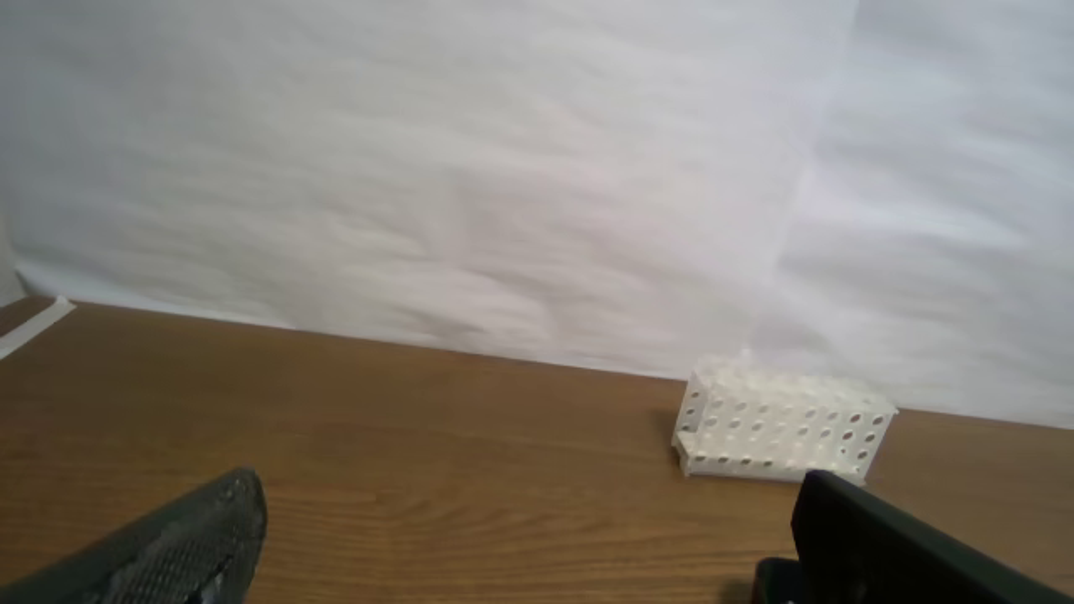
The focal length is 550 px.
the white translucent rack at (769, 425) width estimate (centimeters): 10
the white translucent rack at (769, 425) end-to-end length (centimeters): 18
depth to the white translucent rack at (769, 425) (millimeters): 496
